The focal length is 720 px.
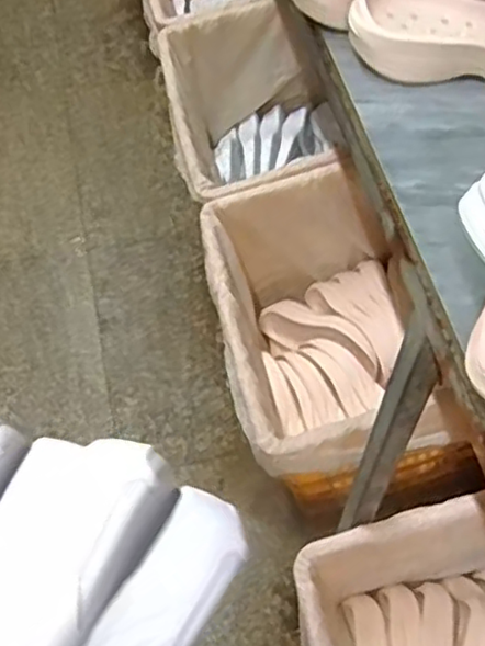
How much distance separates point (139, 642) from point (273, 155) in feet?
4.454

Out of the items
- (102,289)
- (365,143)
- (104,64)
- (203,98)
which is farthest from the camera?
(104,64)

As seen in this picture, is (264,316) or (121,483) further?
(264,316)

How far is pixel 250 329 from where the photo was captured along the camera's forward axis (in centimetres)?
111.8

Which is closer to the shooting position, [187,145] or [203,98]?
[187,145]

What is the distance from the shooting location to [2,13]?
2408 millimetres

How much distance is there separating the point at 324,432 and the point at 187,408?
68.2 centimetres

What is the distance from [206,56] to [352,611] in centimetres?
108.6

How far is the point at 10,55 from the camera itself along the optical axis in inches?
91.52

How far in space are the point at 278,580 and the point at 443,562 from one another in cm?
40.0

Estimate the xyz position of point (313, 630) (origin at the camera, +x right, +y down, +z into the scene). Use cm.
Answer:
(8.0, 34.9, 79.2)

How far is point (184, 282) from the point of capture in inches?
69.32

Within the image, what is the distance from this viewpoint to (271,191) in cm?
119.2

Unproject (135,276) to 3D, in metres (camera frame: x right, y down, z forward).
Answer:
(-0.253, -0.108, 1.759)

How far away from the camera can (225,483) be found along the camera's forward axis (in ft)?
4.664

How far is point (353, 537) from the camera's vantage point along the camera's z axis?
2.760 ft

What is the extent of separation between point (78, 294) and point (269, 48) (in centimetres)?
70.2

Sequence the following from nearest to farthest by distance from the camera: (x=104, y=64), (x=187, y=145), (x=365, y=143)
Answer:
(x=365, y=143)
(x=187, y=145)
(x=104, y=64)

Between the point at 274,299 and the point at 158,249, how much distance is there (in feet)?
1.705

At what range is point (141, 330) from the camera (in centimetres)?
169.6

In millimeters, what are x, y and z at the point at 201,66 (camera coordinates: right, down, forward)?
(-80, -512, 1504)

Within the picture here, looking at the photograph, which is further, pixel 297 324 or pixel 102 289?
pixel 102 289

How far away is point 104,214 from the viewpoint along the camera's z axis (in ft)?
6.191
